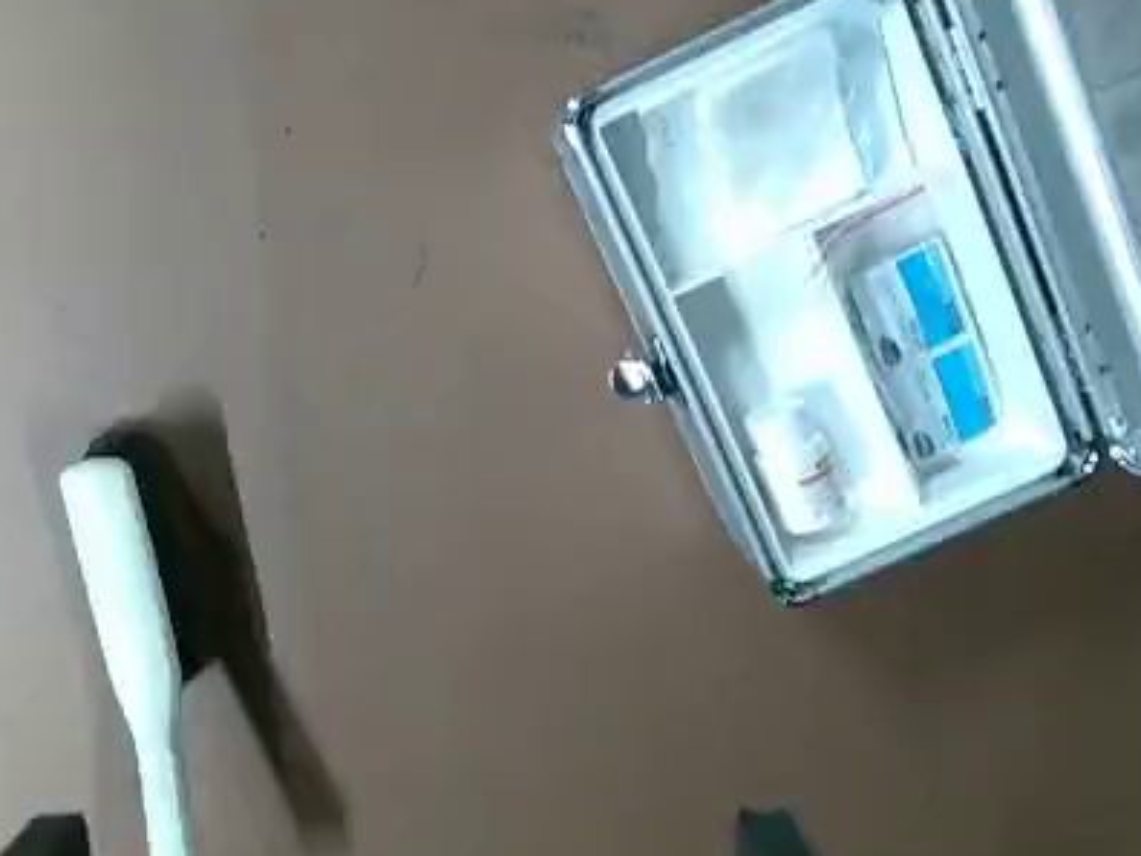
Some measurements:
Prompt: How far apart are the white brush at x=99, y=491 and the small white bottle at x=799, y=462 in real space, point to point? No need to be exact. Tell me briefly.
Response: Best guess: 35 centimeters.

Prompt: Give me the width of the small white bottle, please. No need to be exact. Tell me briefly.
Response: 3 centimeters

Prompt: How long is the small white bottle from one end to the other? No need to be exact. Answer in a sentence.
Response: That's around 6 centimeters.

